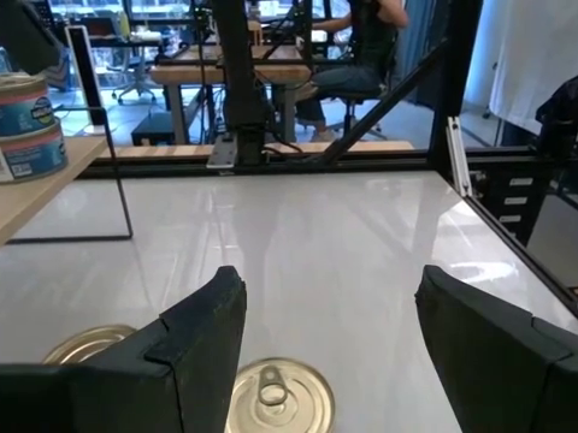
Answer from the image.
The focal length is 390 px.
Q1. Okay, the surface at x=375, y=171 versus the surface at x=184, y=111: which one's closer to the camera? Tell me briefly.
A1. The surface at x=375, y=171 is the nearer one.

Q2. Okay, the surface at x=338, y=319 versus the surface at x=338, y=217: which one's closer to the camera? Tell me briefly.
A2. The surface at x=338, y=319 is the nearer one.

Q3. Okay, the surface at x=12, y=304 versus the surface at x=165, y=177: which one's closer to the camera? Tell me briefly.
A3. The surface at x=12, y=304 is the nearer one.

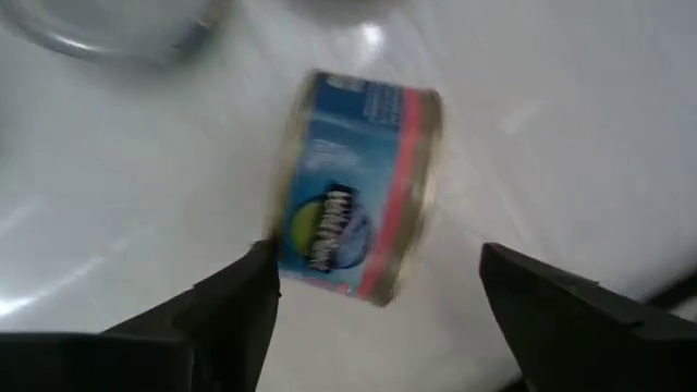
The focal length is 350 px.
Q4. Okay, the surface at x=560, y=365 versus the surface at x=512, y=119: which one's closer to the camera? Tell me briefly.
A4. The surface at x=560, y=365 is the nearer one.

